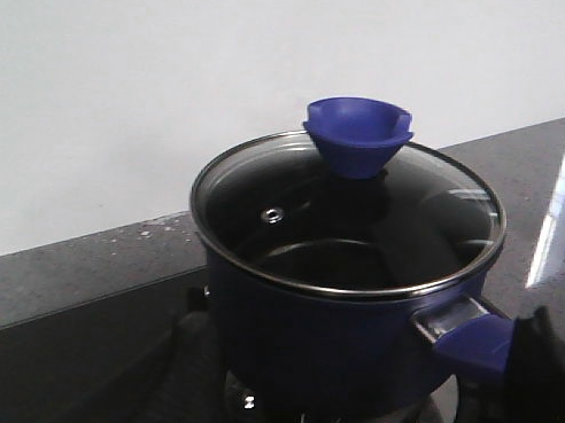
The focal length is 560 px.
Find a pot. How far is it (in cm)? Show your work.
Location: (357, 243)
Edge pixels: (209, 297), (502, 241)
Size in the image = sqrt((502 - 209)^2 + (297 - 241)^2) = 298 px
Real size: about 15.0 cm
Distance = focal length * real size / size in the image = 560 * 15.0 / 298 = 28.2 cm
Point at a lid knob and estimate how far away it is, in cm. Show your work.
Location: (357, 132)
Edge pixels: (311, 138), (410, 138)
Size in the image = 410 - 311 = 99 px
Real size: about 4.8 cm
Distance = focal length * real size / size in the image = 560 * 4.8 / 99 = 27.2 cm
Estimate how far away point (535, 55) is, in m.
0.762
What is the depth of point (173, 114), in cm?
50.2
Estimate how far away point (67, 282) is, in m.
0.451
